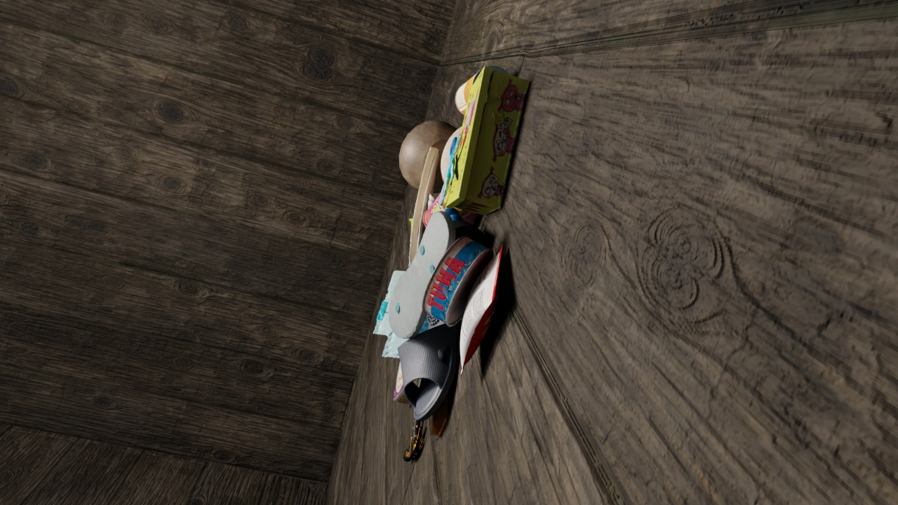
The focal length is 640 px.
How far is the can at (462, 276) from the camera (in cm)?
94.7
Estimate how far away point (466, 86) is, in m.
1.214
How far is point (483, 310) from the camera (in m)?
0.880
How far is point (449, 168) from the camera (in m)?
1.093
